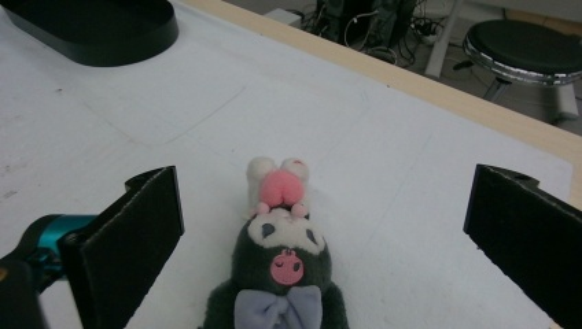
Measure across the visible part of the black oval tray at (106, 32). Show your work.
Actual span ≈ 19.8 cm
Edge pixels: (29, 33), (177, 33)
Apparent span = 177 - 29 = 148 px
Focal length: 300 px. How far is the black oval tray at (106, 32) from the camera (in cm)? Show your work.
Distance from the camera = focal length × actual span / apparent span = 300 × 19.8 / 148 = 40.1 cm
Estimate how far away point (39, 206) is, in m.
0.24
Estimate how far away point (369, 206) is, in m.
0.25
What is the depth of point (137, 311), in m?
0.19
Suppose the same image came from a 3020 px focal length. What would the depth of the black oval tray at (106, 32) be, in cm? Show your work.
Distance from the camera = focal length × actual span / apparent span = 3020 × 19.8 / 148 = 404.0 cm
